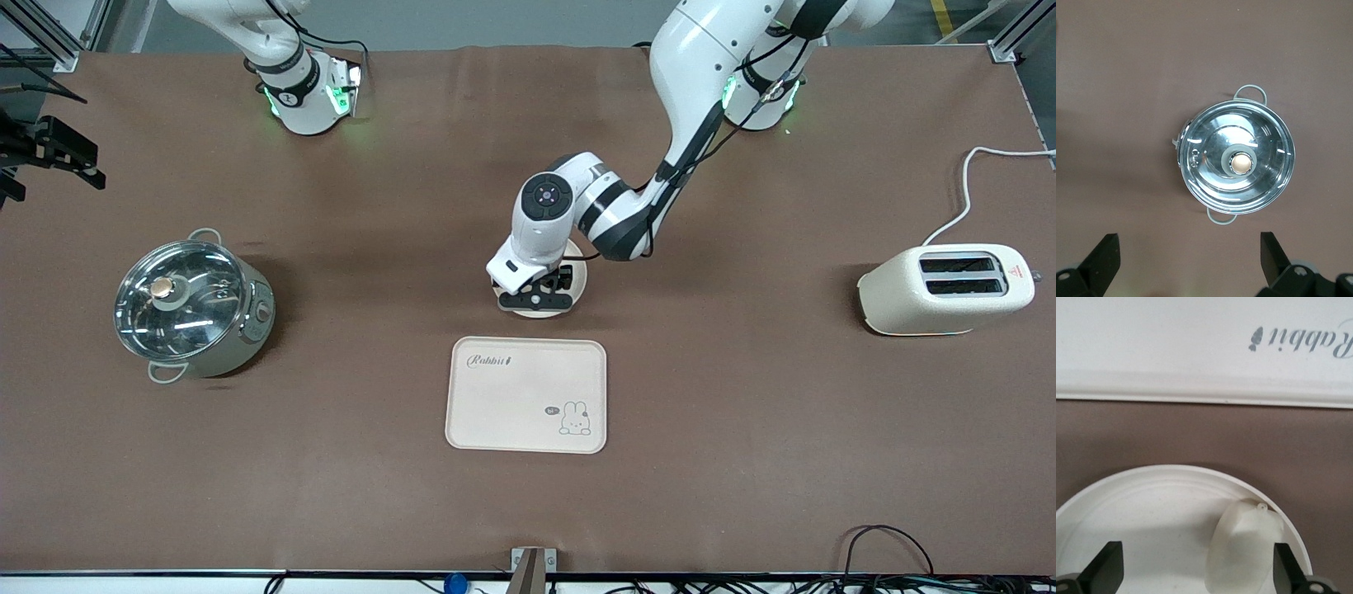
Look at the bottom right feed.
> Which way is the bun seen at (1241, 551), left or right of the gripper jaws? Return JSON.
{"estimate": "right"}
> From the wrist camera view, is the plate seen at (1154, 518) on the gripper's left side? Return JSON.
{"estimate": true}
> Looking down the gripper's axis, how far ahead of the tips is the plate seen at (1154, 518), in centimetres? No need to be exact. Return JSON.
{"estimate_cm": 4}
